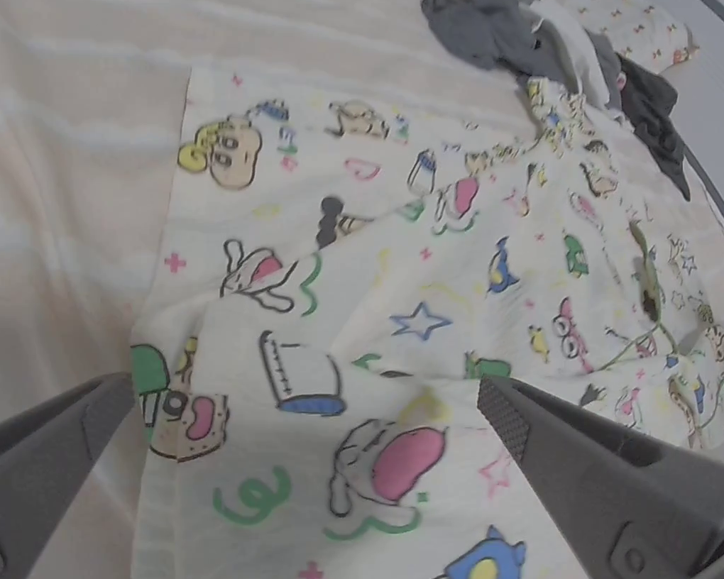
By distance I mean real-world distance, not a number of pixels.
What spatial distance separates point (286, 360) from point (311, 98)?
17.2cm

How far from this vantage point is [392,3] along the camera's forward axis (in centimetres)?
38.4

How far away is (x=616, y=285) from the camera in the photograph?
30.6cm

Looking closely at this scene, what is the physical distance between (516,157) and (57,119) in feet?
1.06

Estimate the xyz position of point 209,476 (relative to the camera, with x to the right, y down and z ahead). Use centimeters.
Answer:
(-4.2, 5.6, 9.9)

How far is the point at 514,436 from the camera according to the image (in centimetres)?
8.9

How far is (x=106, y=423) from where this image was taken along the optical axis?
0.262ft

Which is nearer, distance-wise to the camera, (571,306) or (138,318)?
(138,318)

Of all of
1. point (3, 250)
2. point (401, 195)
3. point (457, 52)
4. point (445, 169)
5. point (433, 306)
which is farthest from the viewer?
point (457, 52)

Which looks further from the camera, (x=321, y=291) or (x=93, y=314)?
(x=321, y=291)

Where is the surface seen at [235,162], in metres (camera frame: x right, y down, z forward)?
(-0.063, -0.063, 0.170)

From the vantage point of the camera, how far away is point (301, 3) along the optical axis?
28.4cm

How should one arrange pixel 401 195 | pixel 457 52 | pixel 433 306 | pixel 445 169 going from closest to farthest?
1. pixel 433 306
2. pixel 401 195
3. pixel 445 169
4. pixel 457 52

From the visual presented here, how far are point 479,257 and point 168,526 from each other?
19.4 cm

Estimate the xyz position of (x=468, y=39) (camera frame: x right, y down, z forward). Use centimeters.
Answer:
(14.4, -29.9, 38.4)

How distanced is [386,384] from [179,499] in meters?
0.07

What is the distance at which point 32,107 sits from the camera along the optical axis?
12.2 centimetres

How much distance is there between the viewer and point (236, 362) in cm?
10.9

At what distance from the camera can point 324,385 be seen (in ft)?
0.38

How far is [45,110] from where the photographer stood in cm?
12.7

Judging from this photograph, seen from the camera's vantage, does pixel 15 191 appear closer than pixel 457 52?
Yes

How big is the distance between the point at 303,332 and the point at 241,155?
0.10 metres

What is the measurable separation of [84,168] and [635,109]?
0.93 m
